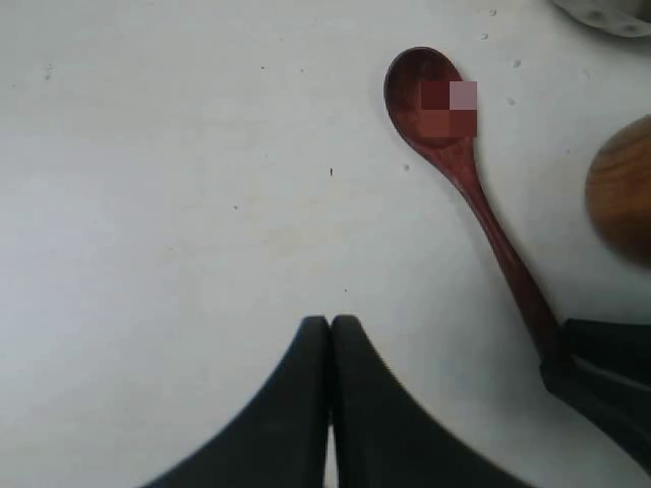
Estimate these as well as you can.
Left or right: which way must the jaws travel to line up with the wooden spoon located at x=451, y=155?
right
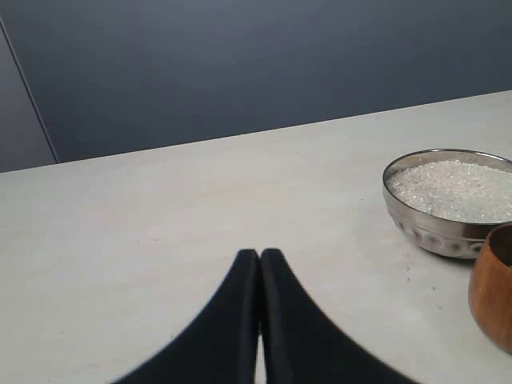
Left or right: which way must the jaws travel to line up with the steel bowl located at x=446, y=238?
right
